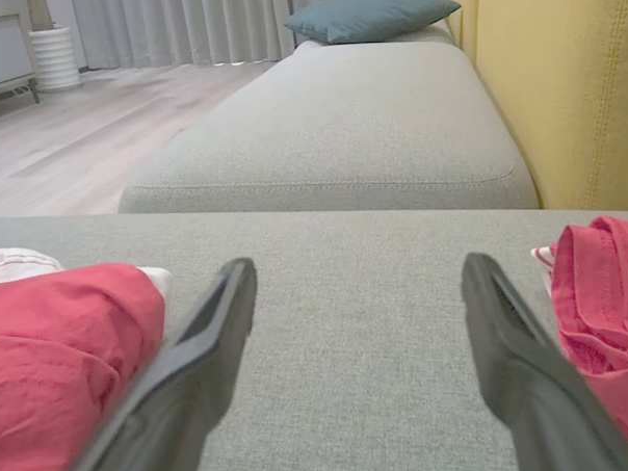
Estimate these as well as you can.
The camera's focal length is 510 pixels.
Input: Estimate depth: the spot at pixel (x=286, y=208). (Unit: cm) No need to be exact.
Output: 64 cm
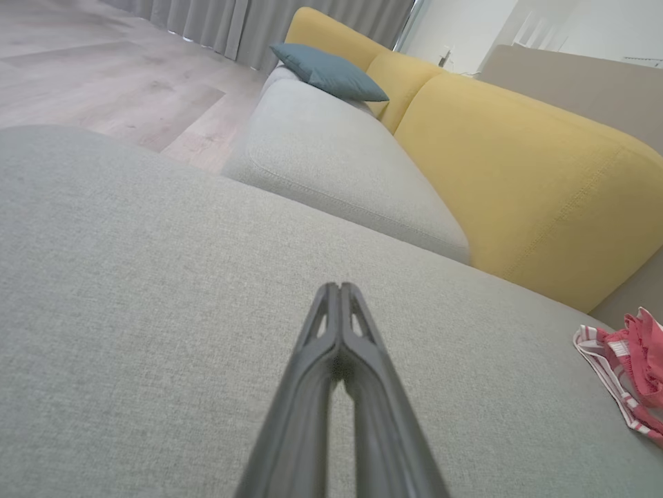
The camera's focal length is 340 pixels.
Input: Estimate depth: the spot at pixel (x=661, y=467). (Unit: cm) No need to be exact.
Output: 31 cm
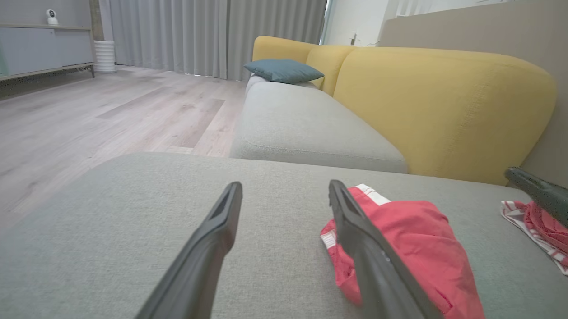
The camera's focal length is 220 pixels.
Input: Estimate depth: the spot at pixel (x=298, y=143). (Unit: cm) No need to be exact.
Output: 65 cm
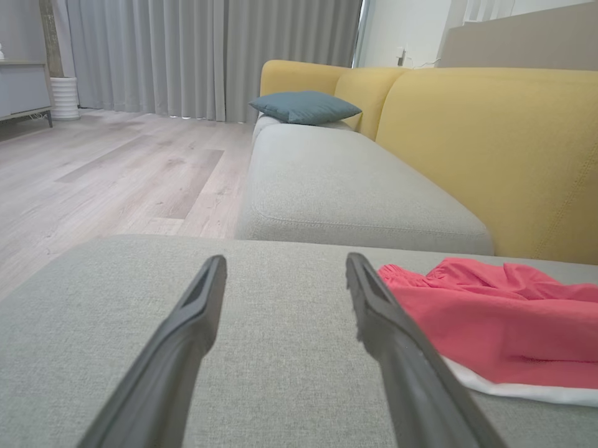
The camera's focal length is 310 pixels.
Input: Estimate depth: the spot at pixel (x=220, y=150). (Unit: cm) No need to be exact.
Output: 234 cm
